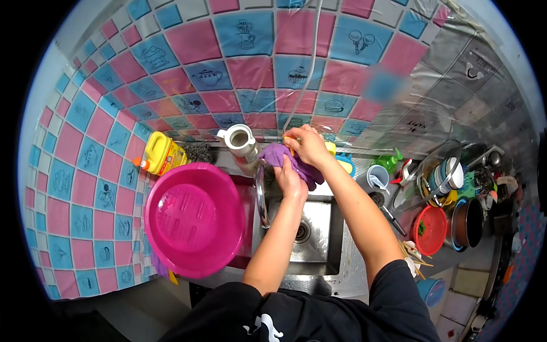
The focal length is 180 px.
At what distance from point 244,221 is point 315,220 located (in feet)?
1.085

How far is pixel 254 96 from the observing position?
0.390 metres

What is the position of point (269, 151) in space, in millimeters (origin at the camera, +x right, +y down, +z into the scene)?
(-40, -51, 425)

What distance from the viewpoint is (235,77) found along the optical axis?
1.054 ft

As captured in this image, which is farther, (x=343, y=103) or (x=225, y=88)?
(x=343, y=103)

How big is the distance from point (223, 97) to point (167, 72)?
0.163 metres

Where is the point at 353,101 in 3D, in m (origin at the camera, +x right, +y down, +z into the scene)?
(0.166, -0.174, 0.386)

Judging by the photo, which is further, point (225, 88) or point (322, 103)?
point (322, 103)

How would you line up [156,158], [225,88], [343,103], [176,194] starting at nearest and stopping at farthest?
[225,88] → [343,103] → [156,158] → [176,194]

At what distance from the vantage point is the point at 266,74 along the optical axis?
1.029 feet

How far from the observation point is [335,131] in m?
0.541

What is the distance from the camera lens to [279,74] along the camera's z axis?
313 millimetres

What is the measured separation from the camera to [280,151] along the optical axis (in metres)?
0.421

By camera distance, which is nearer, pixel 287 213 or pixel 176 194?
pixel 287 213

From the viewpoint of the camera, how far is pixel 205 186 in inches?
26.82

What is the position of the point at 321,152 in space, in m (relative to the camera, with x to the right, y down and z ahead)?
(0.075, -0.041, 0.365)

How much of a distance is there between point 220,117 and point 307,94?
275mm

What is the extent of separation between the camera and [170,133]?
573 mm

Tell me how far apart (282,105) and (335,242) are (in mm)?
670

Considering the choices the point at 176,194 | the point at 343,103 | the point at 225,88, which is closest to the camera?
the point at 225,88

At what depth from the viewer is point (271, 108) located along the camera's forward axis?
44.0 centimetres

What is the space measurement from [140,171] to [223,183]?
36.5 cm

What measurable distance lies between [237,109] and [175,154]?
1.140ft
